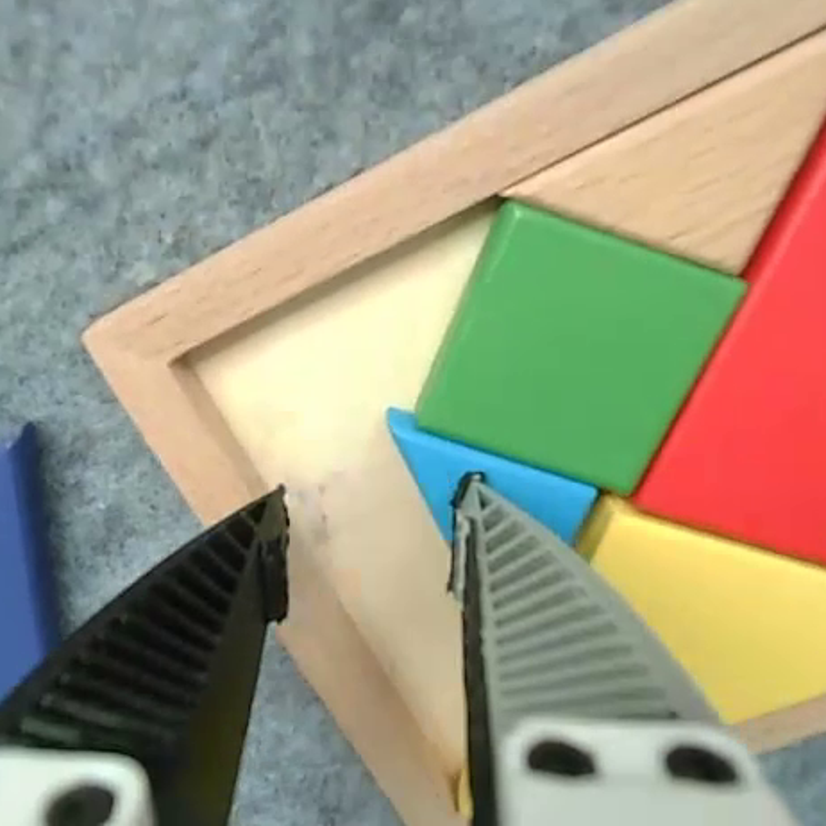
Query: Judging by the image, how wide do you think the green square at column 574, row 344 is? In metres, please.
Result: It's about 0.035 metres across.
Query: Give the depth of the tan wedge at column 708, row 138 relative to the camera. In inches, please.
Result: Estimated at 4.0 inches.
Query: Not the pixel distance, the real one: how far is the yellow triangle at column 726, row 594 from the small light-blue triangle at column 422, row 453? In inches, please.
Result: approx 2.1 inches
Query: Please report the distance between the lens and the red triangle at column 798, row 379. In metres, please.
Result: Its depth is about 0.112 metres.
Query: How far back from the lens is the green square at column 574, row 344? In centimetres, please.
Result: The depth is 11.3 centimetres.
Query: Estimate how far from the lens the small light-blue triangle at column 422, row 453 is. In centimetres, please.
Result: 12.3 centimetres, roughly.
